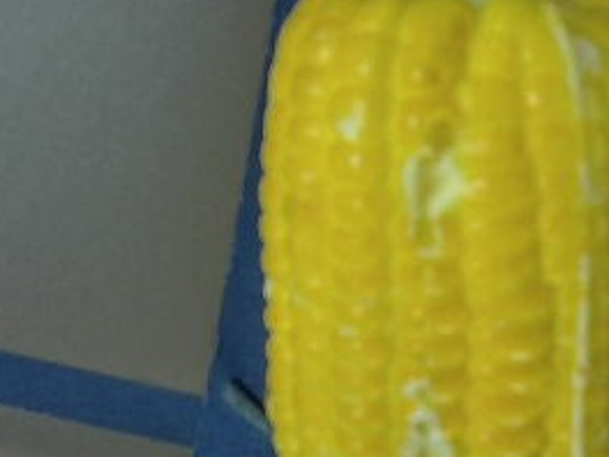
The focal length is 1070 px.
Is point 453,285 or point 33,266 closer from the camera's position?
point 453,285

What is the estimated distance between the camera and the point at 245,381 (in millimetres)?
180

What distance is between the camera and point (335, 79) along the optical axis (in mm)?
117

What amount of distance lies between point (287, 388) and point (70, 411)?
67 mm

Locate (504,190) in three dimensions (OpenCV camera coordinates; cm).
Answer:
(2.1, -0.4, 11.2)

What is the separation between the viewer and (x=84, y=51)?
0.560ft

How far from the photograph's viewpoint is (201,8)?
165mm

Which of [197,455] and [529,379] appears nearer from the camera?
[529,379]

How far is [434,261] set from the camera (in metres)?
0.12

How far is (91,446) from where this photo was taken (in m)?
0.19

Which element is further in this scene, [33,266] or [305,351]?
[33,266]

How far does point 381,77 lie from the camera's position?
0.374 feet

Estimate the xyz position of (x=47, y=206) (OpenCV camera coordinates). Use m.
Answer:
(-0.042, -0.004, 0.178)

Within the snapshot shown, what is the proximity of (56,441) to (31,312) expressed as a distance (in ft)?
0.08

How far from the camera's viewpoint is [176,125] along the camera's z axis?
0.17 m

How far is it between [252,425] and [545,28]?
0.310 ft

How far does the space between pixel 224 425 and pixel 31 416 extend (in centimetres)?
3.4

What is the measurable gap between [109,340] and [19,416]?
0.02 meters

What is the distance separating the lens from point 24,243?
18.0 centimetres

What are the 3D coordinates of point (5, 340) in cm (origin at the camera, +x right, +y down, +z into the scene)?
(-5.0, 1.9, 18.5)
